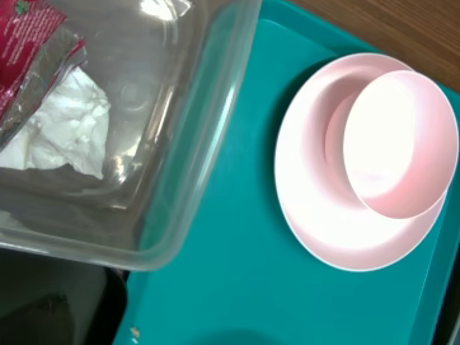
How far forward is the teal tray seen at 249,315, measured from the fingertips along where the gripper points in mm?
183 mm.
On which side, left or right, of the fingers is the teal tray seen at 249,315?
Left.
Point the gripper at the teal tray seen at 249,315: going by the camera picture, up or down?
Down.
